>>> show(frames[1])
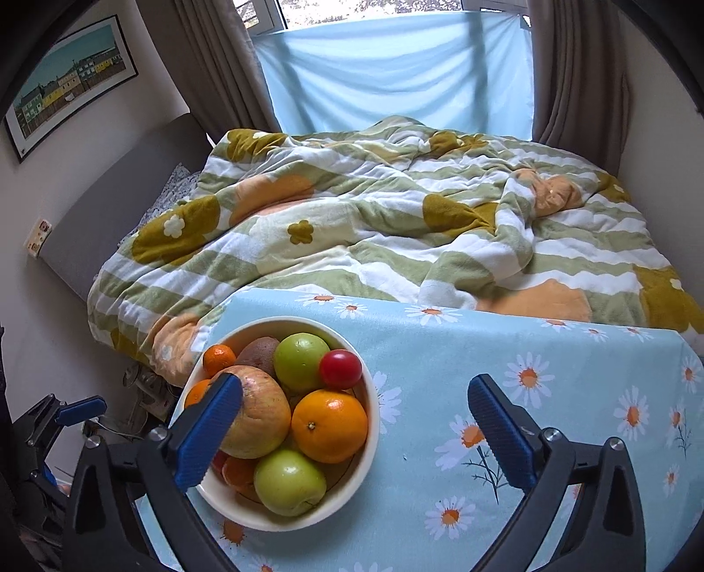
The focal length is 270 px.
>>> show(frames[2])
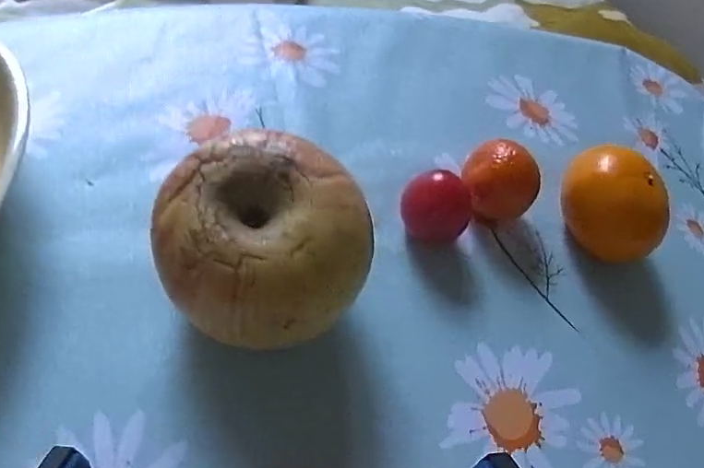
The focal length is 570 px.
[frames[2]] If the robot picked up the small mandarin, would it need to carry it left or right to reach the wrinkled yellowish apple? Left
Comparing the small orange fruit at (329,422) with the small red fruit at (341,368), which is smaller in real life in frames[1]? The small red fruit
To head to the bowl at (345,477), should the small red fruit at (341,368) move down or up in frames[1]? Down
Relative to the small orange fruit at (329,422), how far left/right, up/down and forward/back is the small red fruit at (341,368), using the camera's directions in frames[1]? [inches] 0.3in right, then 1.3in up, then 1.0in forward
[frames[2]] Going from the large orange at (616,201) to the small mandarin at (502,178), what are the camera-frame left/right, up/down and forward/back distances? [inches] 2.1in left, then 0.3in up, then 0.4in forward
